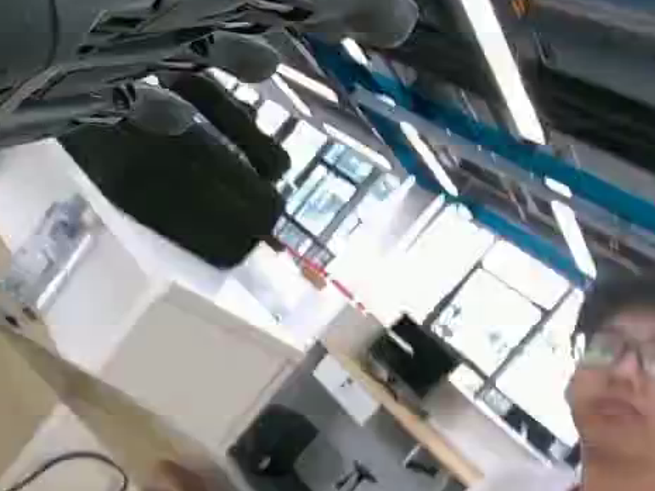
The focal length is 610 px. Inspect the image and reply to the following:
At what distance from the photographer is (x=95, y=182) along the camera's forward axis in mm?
612

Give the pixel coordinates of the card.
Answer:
[140, 453]

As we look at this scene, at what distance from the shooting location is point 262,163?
684 mm

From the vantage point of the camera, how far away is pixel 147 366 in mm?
504

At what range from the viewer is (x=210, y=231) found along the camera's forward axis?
2.083ft

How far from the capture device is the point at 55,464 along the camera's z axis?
49.6 centimetres

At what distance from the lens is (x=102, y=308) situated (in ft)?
2.536
